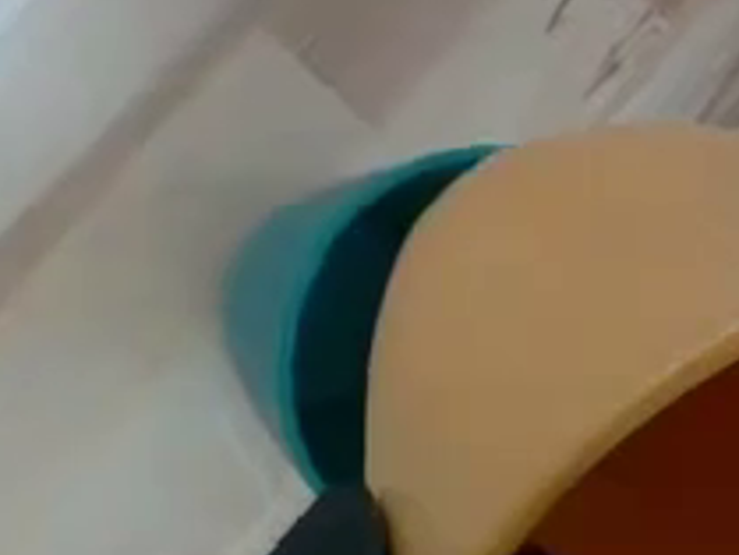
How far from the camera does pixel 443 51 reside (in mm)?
313

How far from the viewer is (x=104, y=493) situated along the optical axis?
0.291 meters

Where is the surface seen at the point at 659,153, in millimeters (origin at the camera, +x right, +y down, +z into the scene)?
(30, -13, 127)

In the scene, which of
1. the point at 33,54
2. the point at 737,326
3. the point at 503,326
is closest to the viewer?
the point at 737,326

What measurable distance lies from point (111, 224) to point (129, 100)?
0.031 m

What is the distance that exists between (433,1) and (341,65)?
1.21 inches

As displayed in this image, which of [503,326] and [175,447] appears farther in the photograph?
[175,447]

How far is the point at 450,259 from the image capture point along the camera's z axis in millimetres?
136

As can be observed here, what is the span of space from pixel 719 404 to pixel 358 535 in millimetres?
69

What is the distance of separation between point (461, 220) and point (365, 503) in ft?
0.191

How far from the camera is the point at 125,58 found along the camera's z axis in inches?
11.18

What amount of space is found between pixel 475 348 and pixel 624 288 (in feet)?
0.059

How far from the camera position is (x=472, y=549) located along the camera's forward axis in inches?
2.97

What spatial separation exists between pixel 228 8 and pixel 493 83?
0.076 meters

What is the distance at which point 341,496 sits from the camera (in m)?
0.099

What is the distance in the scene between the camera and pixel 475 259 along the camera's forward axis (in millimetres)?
128

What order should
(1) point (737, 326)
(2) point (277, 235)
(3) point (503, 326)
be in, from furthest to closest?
(2) point (277, 235) > (3) point (503, 326) > (1) point (737, 326)

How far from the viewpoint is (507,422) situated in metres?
0.087

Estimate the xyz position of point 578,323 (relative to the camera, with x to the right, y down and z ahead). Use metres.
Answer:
(0.016, 0.004, 0.093)

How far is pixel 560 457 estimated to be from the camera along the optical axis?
75 millimetres

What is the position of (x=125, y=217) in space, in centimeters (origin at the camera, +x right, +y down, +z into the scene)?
(-6.2, -1.5, 28.7)

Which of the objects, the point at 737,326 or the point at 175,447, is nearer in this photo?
the point at 737,326

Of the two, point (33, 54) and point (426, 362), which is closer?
point (426, 362)
